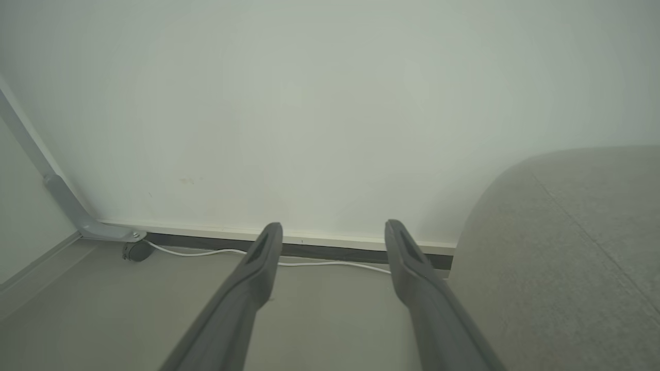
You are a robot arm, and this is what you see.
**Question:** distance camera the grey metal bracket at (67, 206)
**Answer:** 662 millimetres.

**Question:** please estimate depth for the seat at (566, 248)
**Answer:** 179 millimetres.

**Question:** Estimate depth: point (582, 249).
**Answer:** 169 millimetres.

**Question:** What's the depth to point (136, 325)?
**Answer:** 521 millimetres.

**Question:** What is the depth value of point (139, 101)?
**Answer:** 498 millimetres.

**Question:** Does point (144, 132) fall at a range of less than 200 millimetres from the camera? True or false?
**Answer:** False.

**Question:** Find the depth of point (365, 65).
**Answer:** 387 millimetres.

